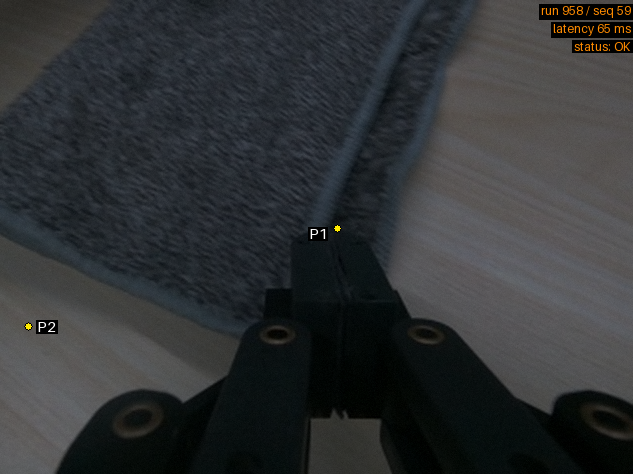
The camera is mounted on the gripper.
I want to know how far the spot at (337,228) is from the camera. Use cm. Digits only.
14.2
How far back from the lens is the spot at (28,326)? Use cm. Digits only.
12.9
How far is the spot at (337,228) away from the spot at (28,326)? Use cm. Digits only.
10.4
